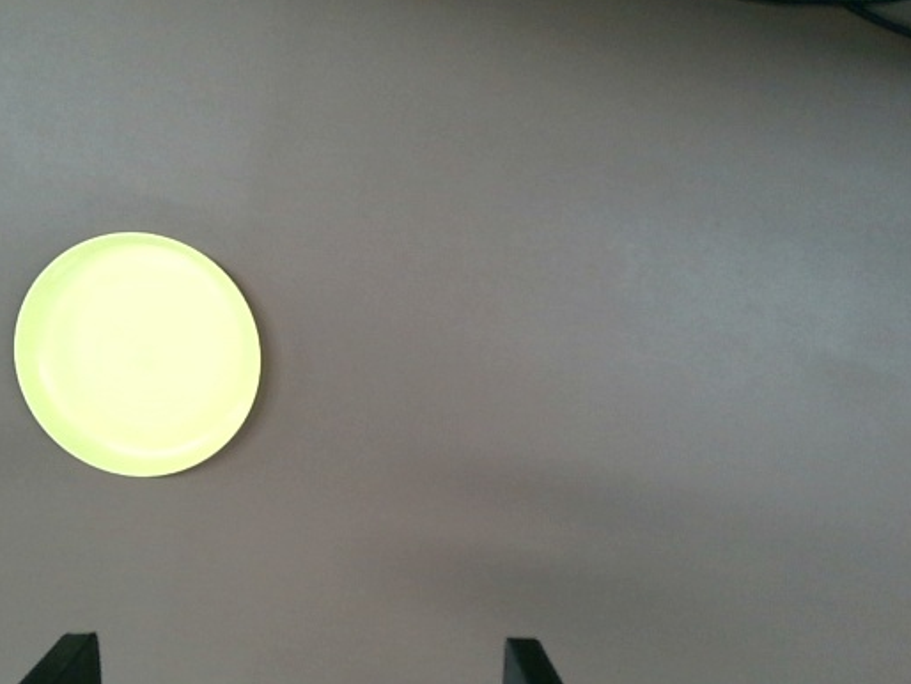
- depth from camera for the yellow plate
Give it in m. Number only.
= 0.522
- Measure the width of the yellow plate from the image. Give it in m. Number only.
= 0.184
